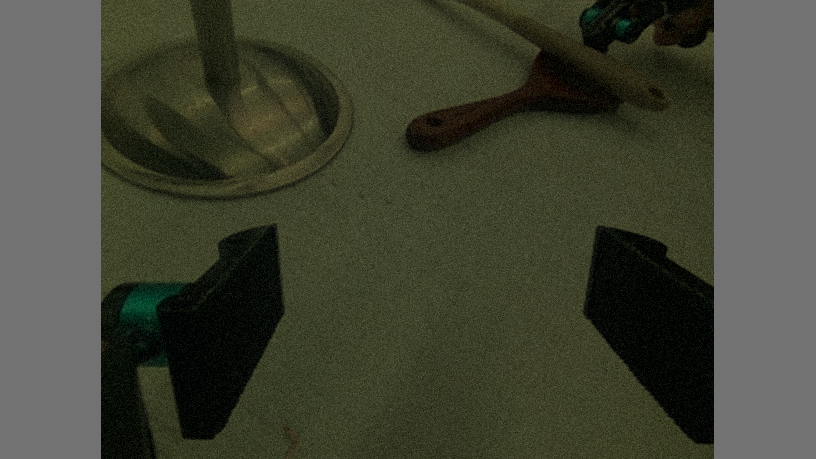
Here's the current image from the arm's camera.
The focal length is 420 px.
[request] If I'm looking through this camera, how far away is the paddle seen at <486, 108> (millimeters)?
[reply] 266 mm
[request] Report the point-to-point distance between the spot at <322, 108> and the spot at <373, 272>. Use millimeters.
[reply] 119 mm
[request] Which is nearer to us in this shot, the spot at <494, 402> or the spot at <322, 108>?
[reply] the spot at <494, 402>
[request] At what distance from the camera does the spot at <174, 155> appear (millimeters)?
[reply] 208 mm
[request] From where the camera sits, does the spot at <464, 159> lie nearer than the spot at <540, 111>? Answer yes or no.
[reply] yes
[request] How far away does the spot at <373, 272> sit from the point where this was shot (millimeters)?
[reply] 193 mm
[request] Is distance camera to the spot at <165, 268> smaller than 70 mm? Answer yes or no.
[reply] no
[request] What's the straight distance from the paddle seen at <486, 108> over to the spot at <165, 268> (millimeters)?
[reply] 203 mm
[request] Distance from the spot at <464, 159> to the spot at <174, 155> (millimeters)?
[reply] 160 mm
